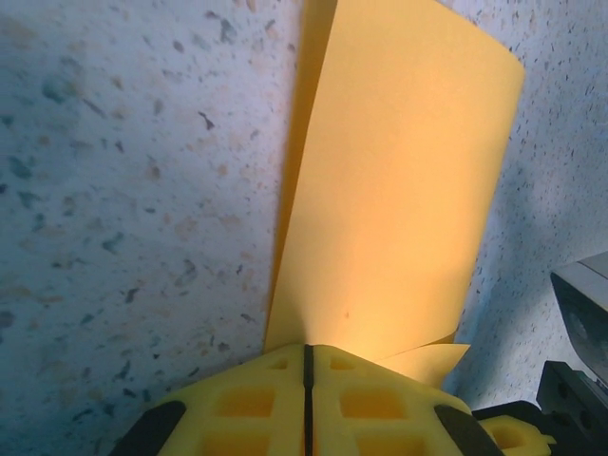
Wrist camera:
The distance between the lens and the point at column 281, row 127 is 7 cm.
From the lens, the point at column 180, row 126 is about 6 cm away.
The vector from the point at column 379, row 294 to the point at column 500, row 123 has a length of 7 cm.
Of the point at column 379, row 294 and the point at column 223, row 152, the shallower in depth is the point at column 223, row 152.
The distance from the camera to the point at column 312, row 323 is 9 cm.
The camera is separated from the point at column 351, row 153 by 9 cm.
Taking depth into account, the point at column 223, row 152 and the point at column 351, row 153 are 3 cm apart.
